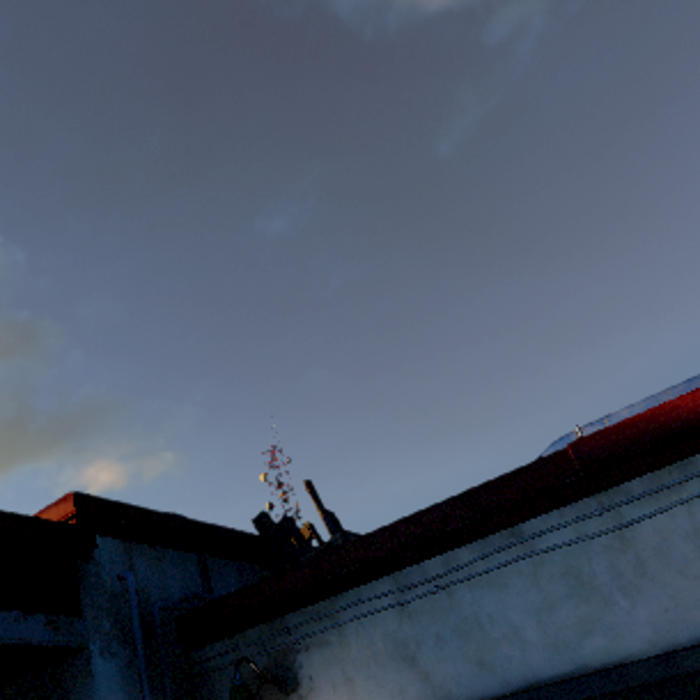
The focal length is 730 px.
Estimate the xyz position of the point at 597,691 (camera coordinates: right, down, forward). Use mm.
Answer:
(1180, 1722, 3811)

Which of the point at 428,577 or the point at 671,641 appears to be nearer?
the point at 671,641

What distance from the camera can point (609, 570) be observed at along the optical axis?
388cm

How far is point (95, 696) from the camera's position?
410 cm

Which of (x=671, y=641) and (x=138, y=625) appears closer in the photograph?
(x=671, y=641)

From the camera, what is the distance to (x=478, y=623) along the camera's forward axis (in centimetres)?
409

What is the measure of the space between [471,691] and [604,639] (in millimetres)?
735

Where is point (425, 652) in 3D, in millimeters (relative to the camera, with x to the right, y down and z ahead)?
(394, 1734, 4163)

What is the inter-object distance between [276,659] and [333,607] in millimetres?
547

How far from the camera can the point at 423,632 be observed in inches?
166

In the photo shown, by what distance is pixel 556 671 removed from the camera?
12.5 feet

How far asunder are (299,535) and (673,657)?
356 centimetres

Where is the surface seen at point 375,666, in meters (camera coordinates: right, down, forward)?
(0.12, 1.88, 4.27)

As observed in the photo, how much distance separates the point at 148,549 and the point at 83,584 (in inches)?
29.3

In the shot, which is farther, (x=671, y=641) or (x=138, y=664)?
(x=138, y=664)

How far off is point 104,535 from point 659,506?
11.0 ft

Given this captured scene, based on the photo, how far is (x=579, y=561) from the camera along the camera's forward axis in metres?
3.96

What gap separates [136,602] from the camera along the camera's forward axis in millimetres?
4626

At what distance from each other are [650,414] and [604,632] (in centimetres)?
109

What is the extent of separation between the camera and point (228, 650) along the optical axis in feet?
15.7

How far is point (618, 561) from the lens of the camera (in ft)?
12.7
